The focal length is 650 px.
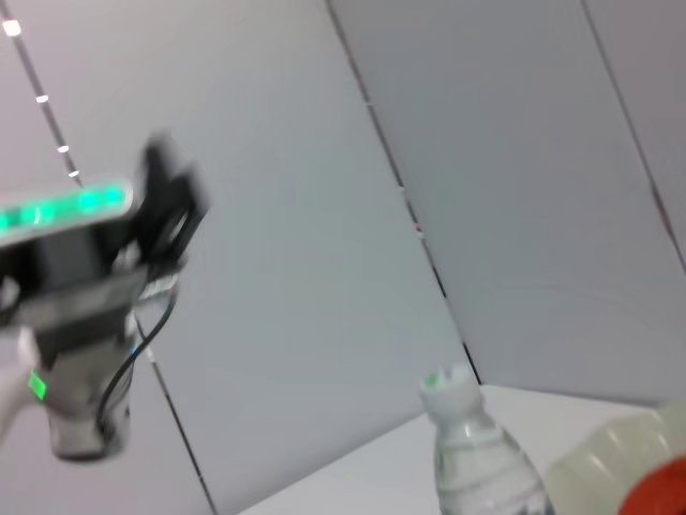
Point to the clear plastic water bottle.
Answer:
(477, 456)

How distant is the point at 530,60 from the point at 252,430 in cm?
55.9

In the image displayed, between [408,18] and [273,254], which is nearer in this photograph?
[408,18]

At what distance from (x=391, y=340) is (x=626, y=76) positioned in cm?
48.6

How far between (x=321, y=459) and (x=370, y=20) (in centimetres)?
58.0

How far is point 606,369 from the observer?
2.294 feet

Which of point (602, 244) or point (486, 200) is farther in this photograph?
point (486, 200)

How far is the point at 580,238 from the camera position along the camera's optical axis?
0.66m

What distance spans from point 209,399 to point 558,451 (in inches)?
17.08

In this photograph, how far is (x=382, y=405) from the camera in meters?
0.90

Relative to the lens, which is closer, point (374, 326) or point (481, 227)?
point (481, 227)

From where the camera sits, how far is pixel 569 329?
0.73 metres

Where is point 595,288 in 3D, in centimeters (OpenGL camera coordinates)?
(25.0, -3.0, -66.7)

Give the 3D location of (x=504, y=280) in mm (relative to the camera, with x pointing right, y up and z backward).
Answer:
(190, -27, -799)

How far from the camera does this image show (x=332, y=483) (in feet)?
2.57

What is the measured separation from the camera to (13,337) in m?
0.76

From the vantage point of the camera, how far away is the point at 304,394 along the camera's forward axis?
0.87 m

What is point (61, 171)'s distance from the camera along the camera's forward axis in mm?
803
